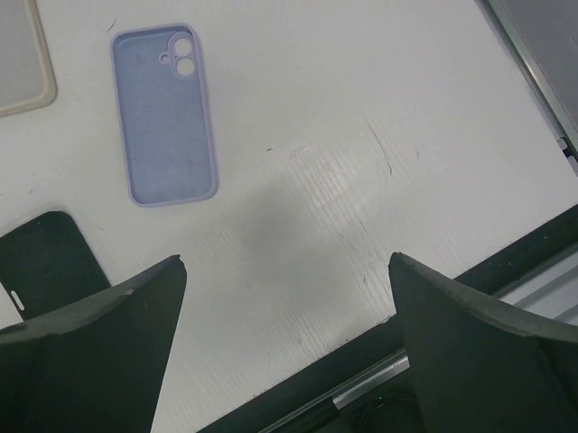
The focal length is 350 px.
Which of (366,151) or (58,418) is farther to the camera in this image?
(366,151)

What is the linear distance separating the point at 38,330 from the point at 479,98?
0.342 m

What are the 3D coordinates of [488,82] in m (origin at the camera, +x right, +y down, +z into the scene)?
(0.172, -0.121, 0.303)

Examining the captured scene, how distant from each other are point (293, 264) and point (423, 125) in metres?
0.165

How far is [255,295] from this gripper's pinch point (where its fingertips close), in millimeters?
168

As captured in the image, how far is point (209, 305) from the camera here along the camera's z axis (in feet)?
1.010

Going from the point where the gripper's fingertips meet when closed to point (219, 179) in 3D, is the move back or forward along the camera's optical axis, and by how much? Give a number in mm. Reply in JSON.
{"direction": "forward", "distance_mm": 155}

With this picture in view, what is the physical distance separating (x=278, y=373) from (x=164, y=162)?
208 millimetres

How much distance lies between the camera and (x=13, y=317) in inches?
12.14

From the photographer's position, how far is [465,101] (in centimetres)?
30.3

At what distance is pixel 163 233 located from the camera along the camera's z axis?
307 millimetres

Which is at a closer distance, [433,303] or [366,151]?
[433,303]

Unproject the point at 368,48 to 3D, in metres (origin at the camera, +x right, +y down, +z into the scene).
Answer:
(0.068, -0.149, 0.302)

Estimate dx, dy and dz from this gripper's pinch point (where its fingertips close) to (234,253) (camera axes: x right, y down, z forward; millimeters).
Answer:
(-47, 11, 157)

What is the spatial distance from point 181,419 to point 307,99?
302 millimetres

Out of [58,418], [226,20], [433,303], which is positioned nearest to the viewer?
[58,418]

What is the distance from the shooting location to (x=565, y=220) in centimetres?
31.0

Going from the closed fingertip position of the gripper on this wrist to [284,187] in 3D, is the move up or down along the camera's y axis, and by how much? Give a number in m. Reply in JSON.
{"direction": "up", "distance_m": 0.047}

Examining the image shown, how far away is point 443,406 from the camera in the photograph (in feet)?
0.320

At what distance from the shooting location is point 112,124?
0.304 meters

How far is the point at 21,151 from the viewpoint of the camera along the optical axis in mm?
305

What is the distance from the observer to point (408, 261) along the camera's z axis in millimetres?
132

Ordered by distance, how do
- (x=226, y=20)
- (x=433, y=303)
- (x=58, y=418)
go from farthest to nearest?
(x=226, y=20) → (x=433, y=303) → (x=58, y=418)

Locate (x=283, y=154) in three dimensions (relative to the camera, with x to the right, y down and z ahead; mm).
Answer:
(-6, -58, 305)

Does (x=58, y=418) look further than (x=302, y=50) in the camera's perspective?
No

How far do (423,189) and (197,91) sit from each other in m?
0.212

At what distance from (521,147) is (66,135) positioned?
397mm
